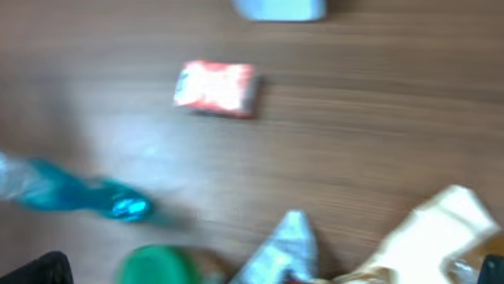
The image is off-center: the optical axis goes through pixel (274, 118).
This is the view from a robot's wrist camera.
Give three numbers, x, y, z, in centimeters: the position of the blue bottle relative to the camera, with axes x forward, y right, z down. [32.1, -19.1, 4.7]
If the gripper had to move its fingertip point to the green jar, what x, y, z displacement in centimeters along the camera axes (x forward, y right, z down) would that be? [24.3, -8.4, 9.2]
